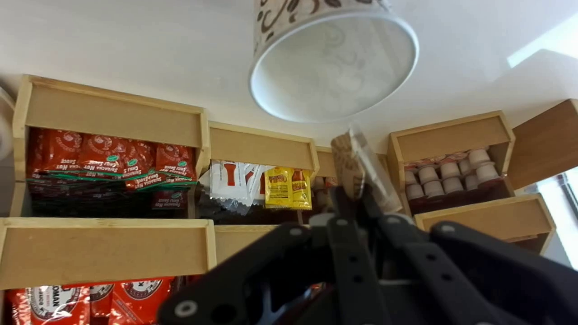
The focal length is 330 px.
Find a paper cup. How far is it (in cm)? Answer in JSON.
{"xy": [336, 50], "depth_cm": 22.6}
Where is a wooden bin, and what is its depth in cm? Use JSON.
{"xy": [61, 105], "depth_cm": 30.7}
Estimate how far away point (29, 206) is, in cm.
34.3
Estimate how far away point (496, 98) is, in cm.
45.0
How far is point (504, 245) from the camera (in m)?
0.110
